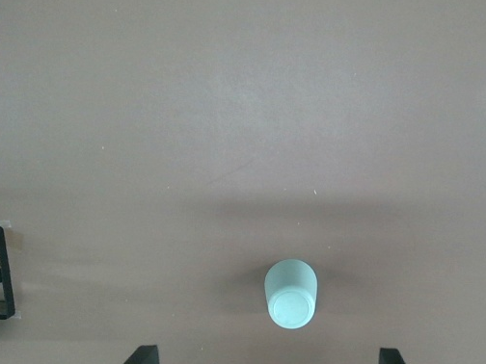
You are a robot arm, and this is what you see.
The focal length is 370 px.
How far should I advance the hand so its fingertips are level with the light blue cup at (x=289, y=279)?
29.6 centimetres
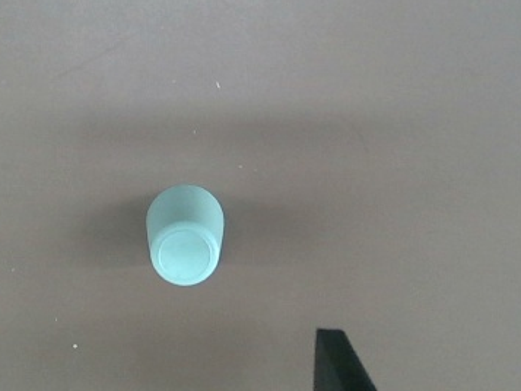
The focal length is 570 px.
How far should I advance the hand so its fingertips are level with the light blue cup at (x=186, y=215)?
30.6 centimetres
